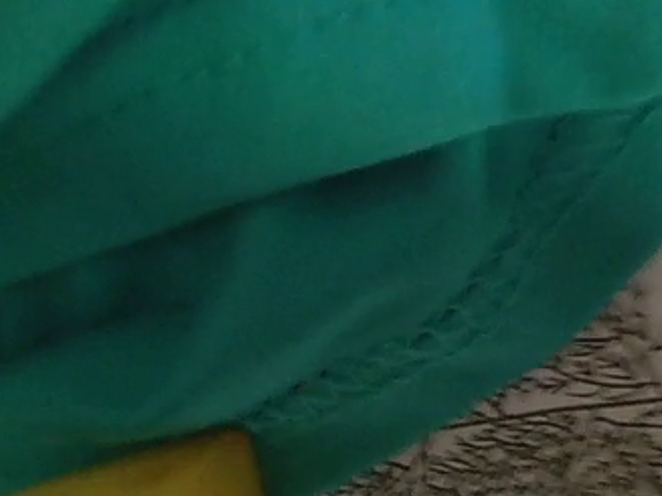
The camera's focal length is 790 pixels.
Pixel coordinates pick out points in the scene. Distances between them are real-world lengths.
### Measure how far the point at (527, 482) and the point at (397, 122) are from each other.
0.049 metres.

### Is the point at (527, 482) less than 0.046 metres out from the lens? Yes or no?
No.

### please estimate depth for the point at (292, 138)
0.077 metres.

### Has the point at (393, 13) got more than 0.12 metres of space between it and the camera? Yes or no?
No.

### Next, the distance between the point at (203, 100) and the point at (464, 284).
0.033 metres.

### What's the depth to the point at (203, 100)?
0.076 metres.

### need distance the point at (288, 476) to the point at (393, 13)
0.054 metres.

